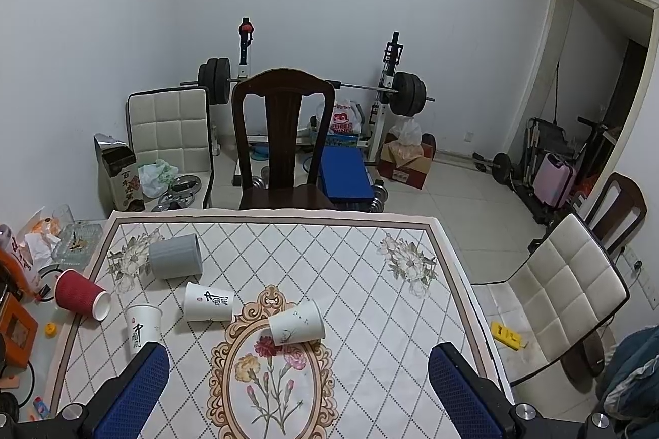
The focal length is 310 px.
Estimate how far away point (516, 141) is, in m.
2.456
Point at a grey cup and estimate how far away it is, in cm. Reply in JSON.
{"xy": [173, 257], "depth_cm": 59.3}
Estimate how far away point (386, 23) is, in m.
1.781
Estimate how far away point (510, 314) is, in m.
0.992
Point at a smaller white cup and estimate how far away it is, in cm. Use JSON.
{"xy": [142, 319], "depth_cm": 50.0}
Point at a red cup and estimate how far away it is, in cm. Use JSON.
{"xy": [78, 294], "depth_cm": 51.0}
